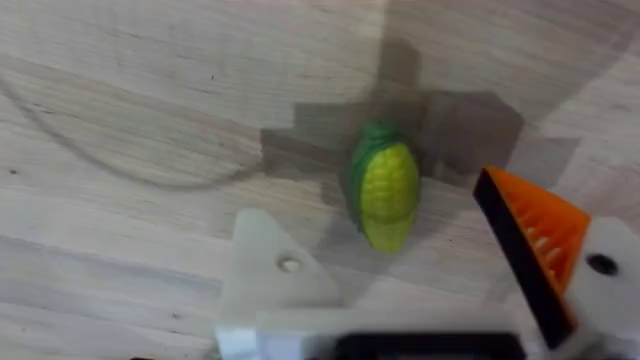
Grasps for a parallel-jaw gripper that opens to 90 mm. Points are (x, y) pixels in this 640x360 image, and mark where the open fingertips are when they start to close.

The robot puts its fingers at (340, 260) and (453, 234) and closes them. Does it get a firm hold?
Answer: No

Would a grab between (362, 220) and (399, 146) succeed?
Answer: No

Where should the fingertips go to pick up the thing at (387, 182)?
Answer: [[327, 181], [431, 177]]

